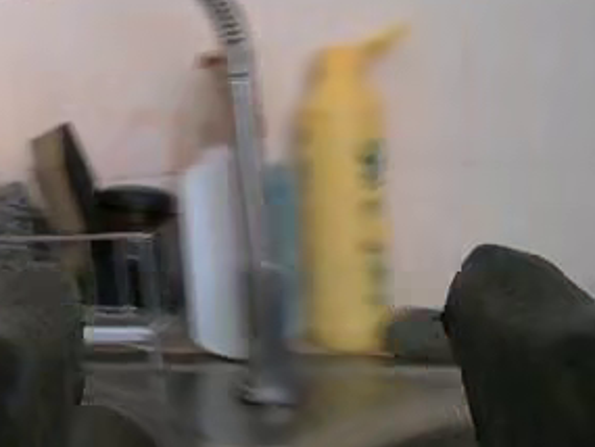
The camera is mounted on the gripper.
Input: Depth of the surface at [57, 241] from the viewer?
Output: About 52.3 cm.
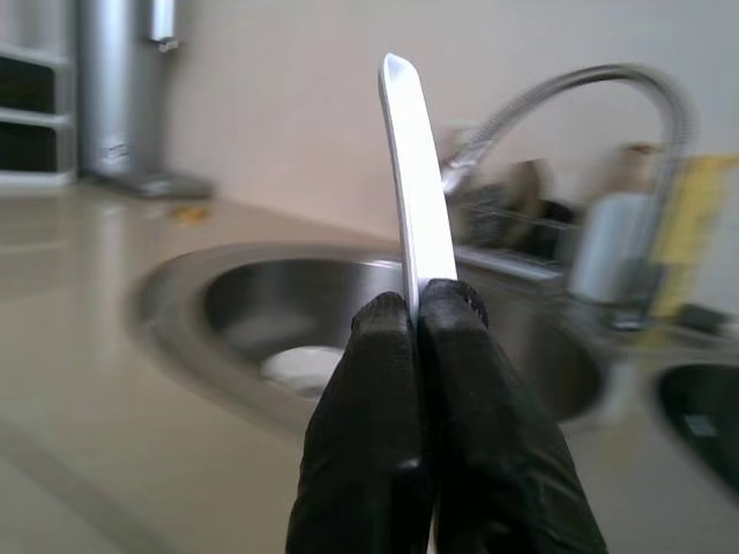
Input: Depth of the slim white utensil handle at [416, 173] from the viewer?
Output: About 11.3 cm.
